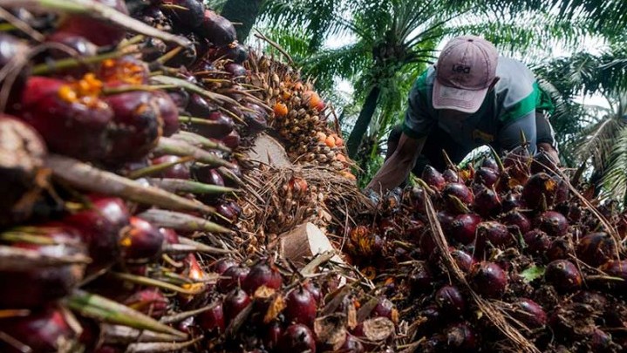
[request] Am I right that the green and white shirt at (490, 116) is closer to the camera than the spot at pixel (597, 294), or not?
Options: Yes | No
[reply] No
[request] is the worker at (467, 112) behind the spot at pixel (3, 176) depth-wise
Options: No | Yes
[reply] Yes
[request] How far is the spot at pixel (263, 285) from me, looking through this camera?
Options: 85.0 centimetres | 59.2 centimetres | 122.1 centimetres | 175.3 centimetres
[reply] 175.3 centimetres
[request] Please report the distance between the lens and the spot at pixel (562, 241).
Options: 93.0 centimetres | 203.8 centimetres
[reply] 203.8 centimetres
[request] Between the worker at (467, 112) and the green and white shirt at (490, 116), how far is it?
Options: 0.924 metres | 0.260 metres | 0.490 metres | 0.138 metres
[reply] 0.138 metres
